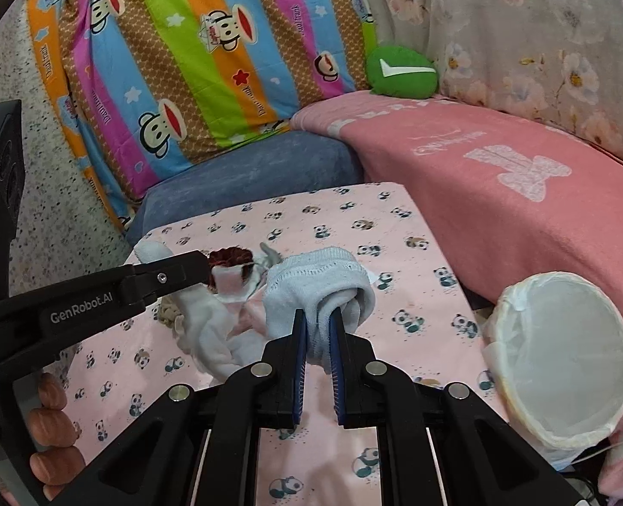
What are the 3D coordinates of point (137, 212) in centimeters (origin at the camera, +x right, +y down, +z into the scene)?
(-72.7, -16.9, 92.8)

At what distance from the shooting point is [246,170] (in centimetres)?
79.9

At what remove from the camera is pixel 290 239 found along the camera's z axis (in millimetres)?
450

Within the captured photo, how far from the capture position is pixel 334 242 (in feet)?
1.389

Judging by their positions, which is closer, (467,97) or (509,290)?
(509,290)

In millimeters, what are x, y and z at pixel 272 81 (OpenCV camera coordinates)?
(-159, -682, 896)

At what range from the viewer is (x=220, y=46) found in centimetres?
70.8

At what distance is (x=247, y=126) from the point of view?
96.6 cm

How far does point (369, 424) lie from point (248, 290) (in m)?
0.302

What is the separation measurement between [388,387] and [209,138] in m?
1.066

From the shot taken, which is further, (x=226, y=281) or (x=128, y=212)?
(x=128, y=212)

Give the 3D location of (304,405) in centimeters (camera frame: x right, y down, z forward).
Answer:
(-0.8, 15.4, 23.8)

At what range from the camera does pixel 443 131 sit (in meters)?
0.616

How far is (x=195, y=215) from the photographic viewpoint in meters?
0.676

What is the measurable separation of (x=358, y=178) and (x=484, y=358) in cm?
73.4

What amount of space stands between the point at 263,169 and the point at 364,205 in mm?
411

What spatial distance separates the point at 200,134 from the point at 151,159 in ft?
0.695

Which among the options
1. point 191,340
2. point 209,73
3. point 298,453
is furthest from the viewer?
point 209,73

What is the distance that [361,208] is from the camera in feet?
1.579

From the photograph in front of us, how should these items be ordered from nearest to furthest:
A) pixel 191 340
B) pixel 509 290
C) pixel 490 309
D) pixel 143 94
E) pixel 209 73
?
pixel 191 340
pixel 509 290
pixel 490 309
pixel 143 94
pixel 209 73

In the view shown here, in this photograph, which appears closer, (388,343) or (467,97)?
(388,343)

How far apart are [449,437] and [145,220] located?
0.874 m

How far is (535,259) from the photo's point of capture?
33.2cm
